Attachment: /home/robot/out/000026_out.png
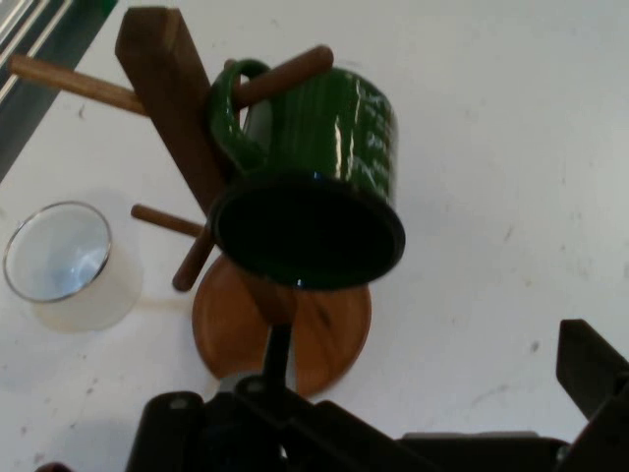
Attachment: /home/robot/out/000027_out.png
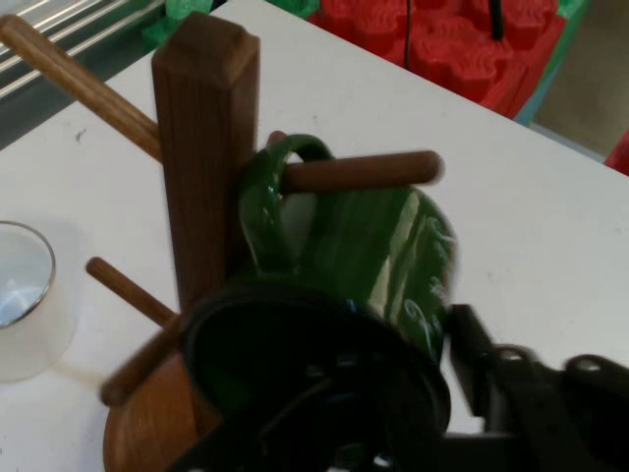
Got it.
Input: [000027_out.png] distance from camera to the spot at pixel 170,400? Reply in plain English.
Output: Somewhere near 0.400m.
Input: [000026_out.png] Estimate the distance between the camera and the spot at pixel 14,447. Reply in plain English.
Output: It's roughly 0.477m from the lens.
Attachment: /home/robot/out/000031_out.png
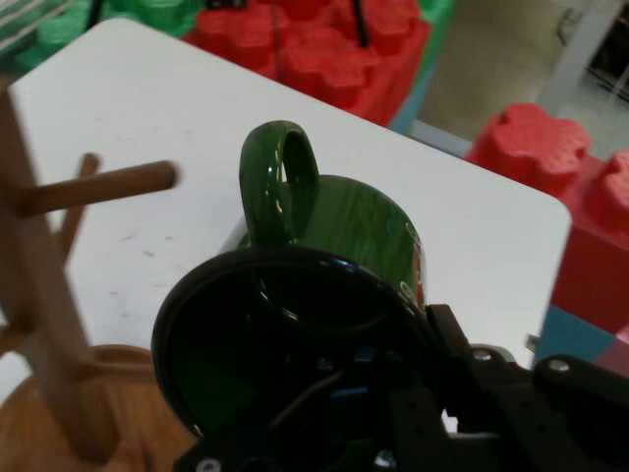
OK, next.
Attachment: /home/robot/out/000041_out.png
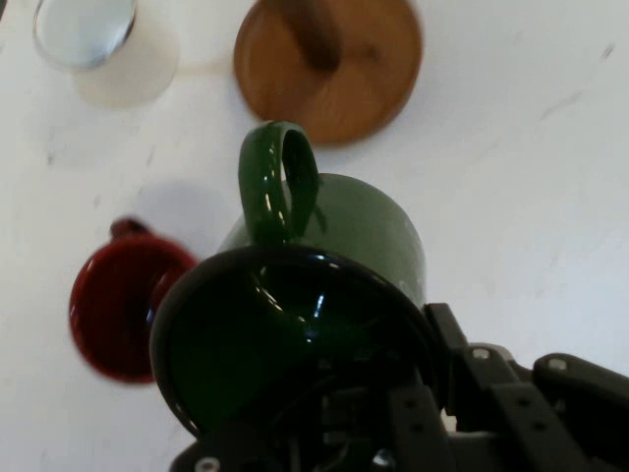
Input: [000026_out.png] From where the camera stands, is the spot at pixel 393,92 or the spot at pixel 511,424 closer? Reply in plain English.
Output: That's the spot at pixel 511,424.
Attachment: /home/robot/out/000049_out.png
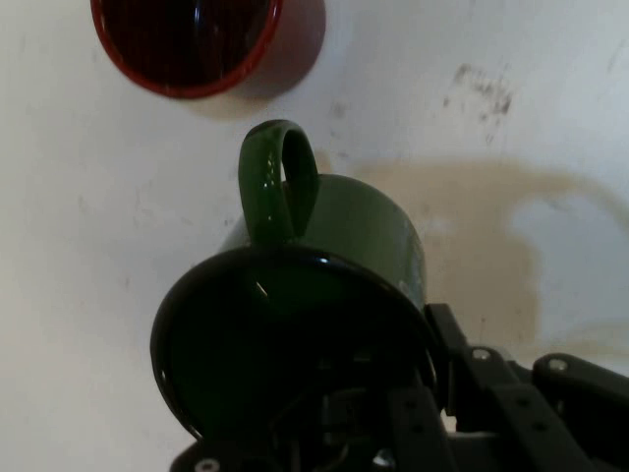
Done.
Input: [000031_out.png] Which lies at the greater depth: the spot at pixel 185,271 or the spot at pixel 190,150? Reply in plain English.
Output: The spot at pixel 190,150 lies farther out.
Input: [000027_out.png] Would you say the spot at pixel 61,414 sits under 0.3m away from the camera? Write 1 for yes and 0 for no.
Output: 0
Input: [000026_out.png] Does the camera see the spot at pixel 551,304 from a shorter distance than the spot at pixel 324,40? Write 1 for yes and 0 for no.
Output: 1
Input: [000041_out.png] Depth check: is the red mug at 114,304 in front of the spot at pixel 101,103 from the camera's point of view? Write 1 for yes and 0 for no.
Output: 1
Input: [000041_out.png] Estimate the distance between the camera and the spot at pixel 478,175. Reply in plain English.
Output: Depth: 0.426m.
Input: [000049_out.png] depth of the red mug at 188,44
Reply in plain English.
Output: About 0.350m from the camera.
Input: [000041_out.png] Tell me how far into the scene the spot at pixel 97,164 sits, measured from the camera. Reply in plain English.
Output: It's roughly 0.508m from the lens.
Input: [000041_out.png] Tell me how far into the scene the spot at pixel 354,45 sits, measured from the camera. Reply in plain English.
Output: About 0.451m.
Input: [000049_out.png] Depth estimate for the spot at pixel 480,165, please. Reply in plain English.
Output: Looks like 0.323m.
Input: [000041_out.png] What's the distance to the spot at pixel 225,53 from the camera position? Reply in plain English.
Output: About 0.498m from the camera.
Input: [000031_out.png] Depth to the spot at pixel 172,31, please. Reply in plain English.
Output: Looks like 0.905m.
